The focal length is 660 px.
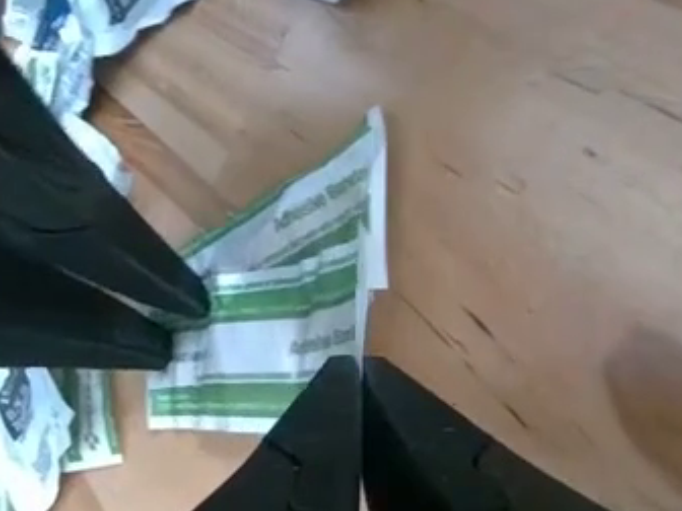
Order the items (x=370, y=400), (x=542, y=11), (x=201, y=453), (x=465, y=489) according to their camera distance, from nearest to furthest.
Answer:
(x=465, y=489)
(x=370, y=400)
(x=542, y=11)
(x=201, y=453)

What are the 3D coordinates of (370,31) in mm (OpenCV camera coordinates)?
(6, -44, 129)

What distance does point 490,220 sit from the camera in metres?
0.11

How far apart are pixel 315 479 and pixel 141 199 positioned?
0.12m

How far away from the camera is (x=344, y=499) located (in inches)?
2.42

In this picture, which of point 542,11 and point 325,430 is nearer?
point 325,430

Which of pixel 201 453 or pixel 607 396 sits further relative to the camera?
pixel 201 453

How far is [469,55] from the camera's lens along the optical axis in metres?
0.12

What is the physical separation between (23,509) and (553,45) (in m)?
0.20

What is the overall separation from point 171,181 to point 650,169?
0.11 metres

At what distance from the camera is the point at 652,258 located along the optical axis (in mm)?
96

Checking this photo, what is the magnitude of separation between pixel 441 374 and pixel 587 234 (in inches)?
1.33

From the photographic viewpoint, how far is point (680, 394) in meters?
0.09

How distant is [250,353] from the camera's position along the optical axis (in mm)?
141

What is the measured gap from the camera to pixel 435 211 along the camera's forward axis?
0.12m

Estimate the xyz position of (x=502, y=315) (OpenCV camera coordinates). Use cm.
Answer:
(2.6, 1.0, 10.9)

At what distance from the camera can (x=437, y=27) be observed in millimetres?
120

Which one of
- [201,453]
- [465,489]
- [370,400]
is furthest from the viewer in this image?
[201,453]

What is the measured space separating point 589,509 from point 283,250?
87 millimetres

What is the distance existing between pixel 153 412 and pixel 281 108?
81mm

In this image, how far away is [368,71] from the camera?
129 mm

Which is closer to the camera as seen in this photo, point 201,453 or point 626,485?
point 626,485

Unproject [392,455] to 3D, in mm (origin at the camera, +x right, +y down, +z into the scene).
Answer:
(6, 24, 79)
